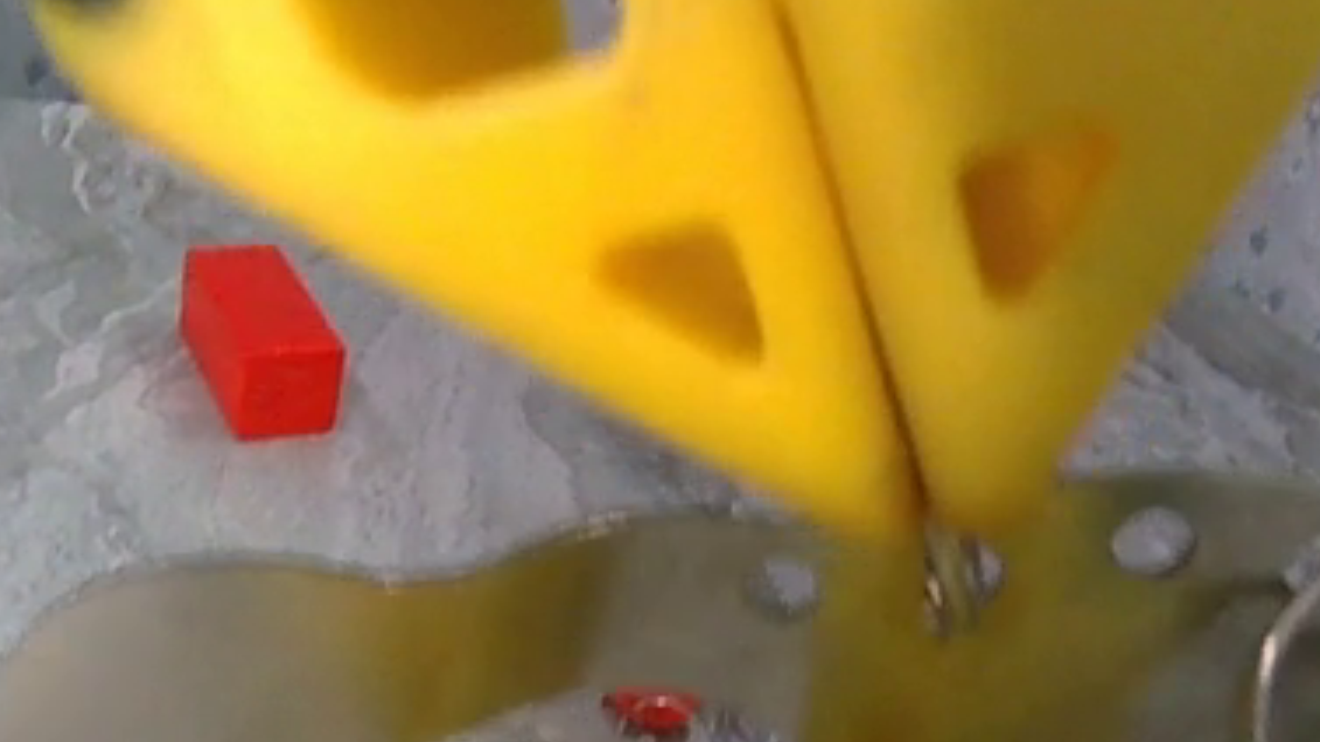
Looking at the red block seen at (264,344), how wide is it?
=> 3.9cm wide.
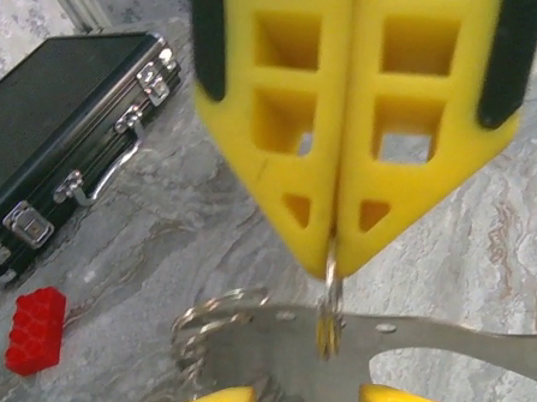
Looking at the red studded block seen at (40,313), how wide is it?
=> 3.7cm wide.
